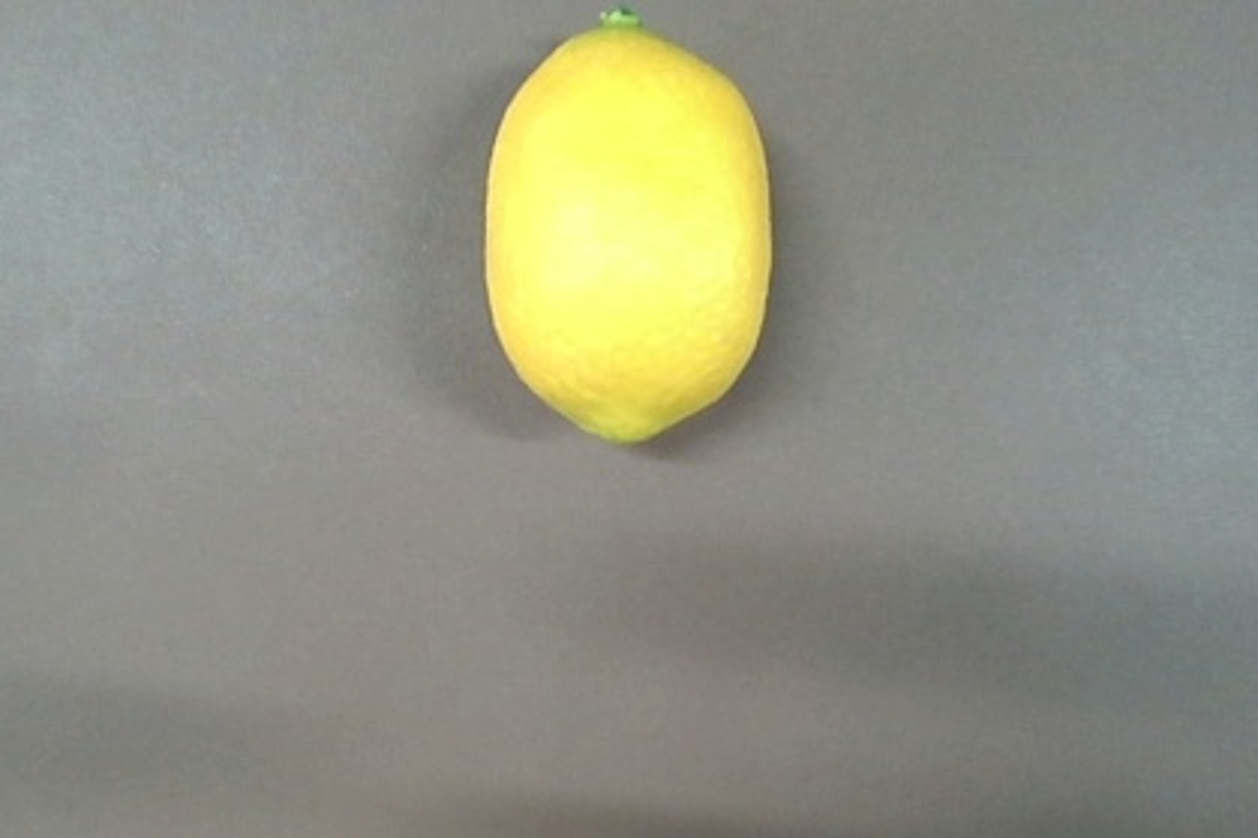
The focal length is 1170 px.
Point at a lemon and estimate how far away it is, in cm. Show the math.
Position in the image: (629, 199)
Opposite edges: (487, 225), (770, 225)
Apparent size = 770 − 487 = 283 px
Physical size ≈ 5.7 cm
Depth = focal length × physical size / apparent size = 1170 × 5.7 / 283 = 23.6 cm
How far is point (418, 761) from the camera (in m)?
0.309
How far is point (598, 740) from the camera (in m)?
0.306
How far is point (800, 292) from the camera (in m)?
0.285
